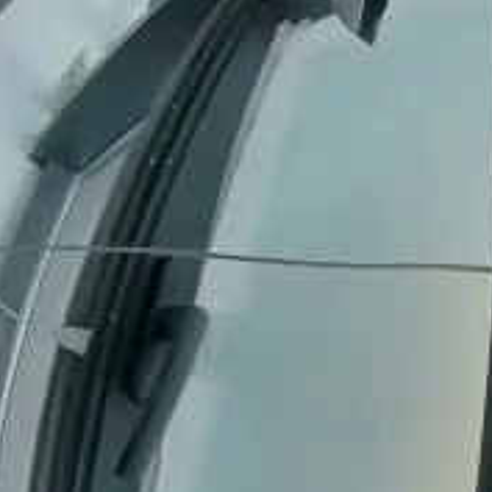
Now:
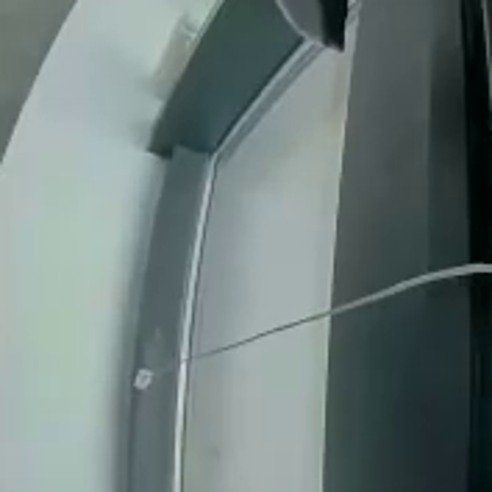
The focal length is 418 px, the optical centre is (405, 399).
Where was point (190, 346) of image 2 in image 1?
[28, 330]
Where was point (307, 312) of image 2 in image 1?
hidden
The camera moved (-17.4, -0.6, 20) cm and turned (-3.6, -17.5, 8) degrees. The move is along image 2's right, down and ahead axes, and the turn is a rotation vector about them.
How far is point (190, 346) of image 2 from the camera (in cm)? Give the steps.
Same point in image 1: (28, 330)
Lens distortion: too large to triangulate
Depth ≈ 65.7 cm
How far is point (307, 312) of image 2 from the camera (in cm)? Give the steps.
Same point in image 1: hidden, so can't triangulate
Depth ≈ 43.2 cm
